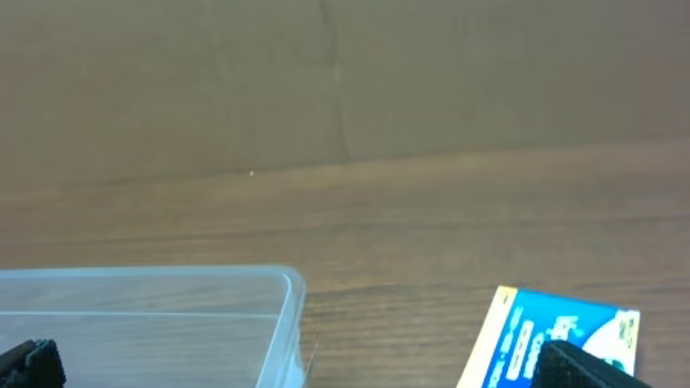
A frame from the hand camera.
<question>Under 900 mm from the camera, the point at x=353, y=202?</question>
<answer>Yes</answer>
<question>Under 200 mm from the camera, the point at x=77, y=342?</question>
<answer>No</answer>
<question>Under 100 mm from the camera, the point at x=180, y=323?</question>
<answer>No</answer>
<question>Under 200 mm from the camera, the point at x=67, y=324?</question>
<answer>No</answer>
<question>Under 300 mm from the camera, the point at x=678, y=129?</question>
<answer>No</answer>
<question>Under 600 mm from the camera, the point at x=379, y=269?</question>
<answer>Yes</answer>
